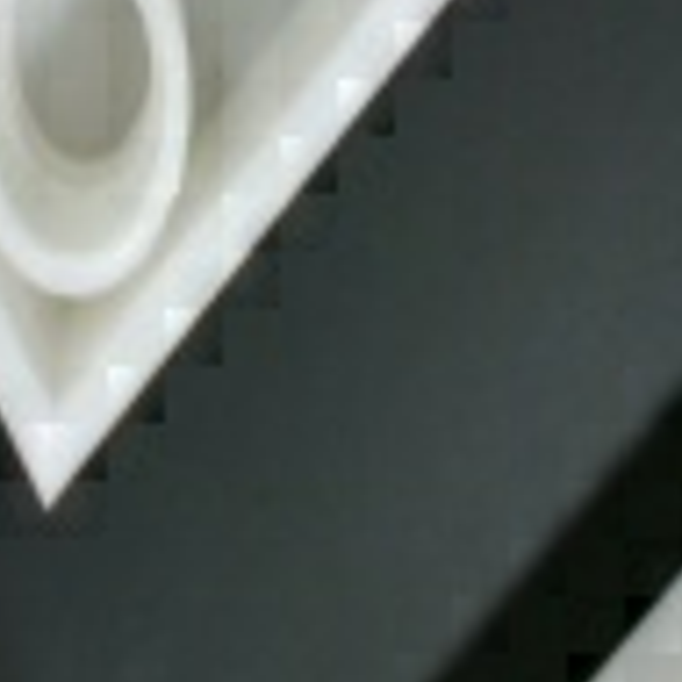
1. How long would a straight line from point (542, 168) to the round socket located at (75, 61) be?
3.1 inches
2. Is the separation between point (477, 154) and the camera under 3 inches? (yes/no)
no
3. Depth of the round socket located at (75, 61) from the viewer?
6.7 inches
4. From the camera, how far is point (233, 592)?
7.9 inches
5. How much more distant from the viewpoint is point (283, 613) than point (104, 254)?
2.0 inches
6. Q: distance between point (233, 592) and point (104, 254)?
2.4 inches
7. How far away does point (542, 168) sit from the point where this was shot?
7.7 inches
8. Please report the distance between the lens and point (226, 434).
7.7 inches
